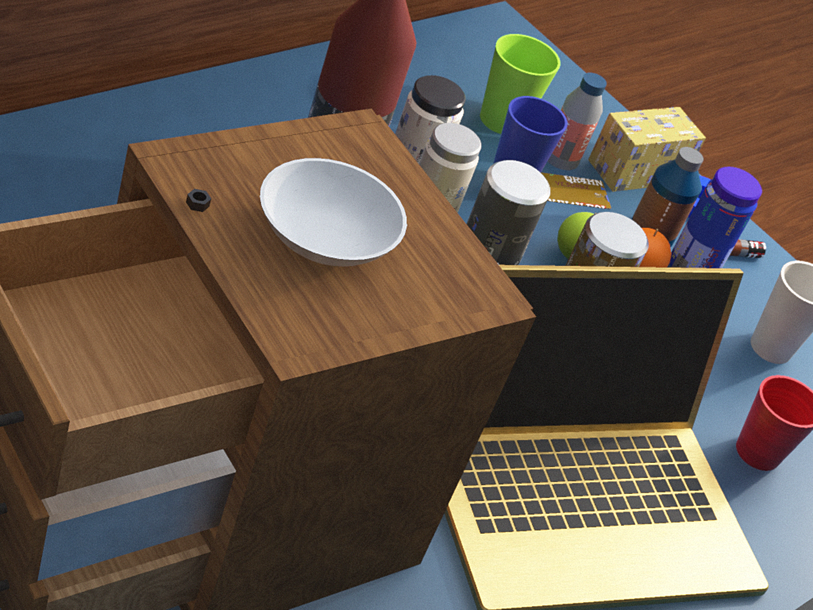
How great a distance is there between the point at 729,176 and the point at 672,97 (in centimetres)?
205.2

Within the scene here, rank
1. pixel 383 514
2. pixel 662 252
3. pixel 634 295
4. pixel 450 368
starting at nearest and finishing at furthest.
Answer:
pixel 450 368
pixel 383 514
pixel 634 295
pixel 662 252

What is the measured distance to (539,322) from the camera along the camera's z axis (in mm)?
1478

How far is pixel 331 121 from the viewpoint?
129.5 cm

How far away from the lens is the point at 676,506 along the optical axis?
1.528 metres

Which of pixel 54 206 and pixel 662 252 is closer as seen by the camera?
pixel 54 206

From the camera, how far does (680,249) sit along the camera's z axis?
1801 mm

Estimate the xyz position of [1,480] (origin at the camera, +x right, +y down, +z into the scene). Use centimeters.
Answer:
(-29.9, 12.9, 111.9)

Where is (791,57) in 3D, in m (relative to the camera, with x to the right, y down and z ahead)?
(1.030, -0.661, 4.054)

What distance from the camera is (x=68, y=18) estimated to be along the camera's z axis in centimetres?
170.4

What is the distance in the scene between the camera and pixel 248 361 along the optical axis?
3.966ft

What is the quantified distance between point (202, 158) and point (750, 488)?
72.0cm

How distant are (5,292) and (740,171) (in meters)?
0.915

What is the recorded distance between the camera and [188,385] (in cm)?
117.3

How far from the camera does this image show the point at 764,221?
3468 mm

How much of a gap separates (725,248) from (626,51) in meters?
2.155

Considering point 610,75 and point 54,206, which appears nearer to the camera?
point 54,206
